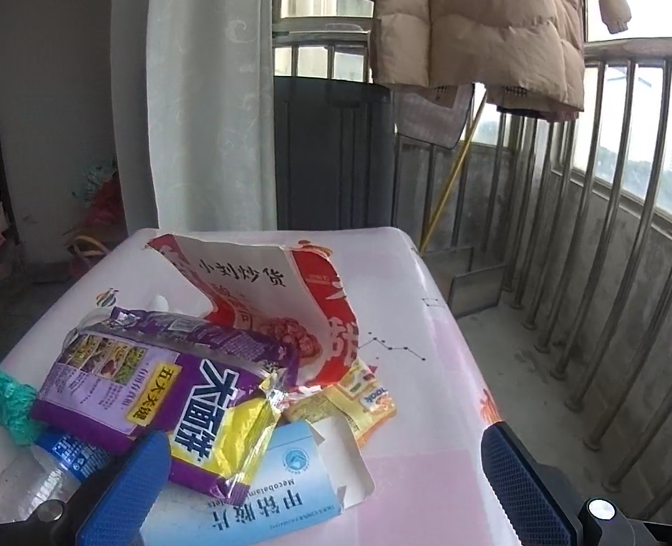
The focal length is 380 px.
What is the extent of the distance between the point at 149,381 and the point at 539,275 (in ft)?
4.39

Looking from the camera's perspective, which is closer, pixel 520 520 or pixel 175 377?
pixel 520 520

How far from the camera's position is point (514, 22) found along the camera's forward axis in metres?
0.61

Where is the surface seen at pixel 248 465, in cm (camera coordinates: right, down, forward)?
(-5.0, 10.8, 19.5)

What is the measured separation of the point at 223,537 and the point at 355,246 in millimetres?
535

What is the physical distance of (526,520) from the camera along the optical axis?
68 millimetres

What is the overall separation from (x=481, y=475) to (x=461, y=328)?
1.08m

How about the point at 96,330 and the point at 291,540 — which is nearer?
the point at 291,540

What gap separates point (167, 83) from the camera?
2.540 ft

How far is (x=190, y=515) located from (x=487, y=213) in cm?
172.5

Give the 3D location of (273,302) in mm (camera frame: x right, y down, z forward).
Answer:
(-49, 23, 297)

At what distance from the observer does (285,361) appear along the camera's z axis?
27.8 centimetres

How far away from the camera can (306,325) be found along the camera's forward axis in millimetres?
316

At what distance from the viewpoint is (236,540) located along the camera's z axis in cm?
17.7

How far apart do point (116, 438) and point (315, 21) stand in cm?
167.2

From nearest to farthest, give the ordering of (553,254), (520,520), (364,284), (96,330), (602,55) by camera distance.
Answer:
(520,520) < (96,330) < (364,284) < (602,55) < (553,254)

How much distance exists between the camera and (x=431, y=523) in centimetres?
21.3

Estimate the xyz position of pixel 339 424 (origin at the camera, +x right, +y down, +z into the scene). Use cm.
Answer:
(0.3, 10.8, 26.0)

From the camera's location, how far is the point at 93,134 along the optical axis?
1511 millimetres

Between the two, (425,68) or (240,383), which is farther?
(425,68)

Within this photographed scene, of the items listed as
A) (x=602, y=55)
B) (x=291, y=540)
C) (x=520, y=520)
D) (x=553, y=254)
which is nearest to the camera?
(x=520, y=520)

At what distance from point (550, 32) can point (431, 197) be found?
1.05 meters

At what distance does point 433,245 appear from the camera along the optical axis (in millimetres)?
1723
